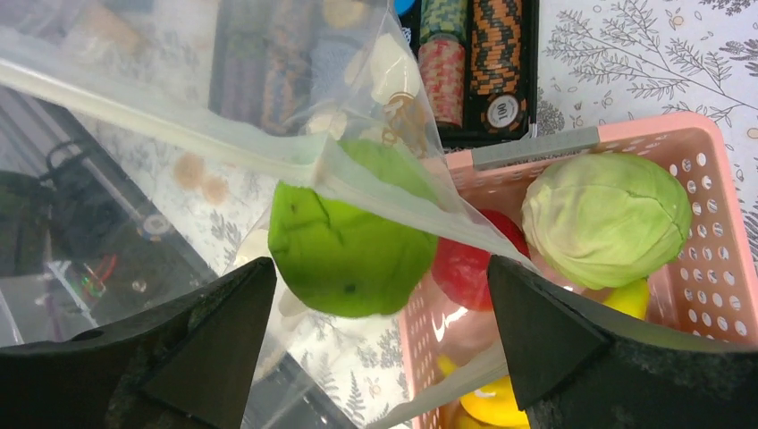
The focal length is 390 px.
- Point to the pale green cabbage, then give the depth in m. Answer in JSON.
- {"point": [606, 217], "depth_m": 0.224}
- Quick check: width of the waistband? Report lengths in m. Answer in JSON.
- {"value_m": null}
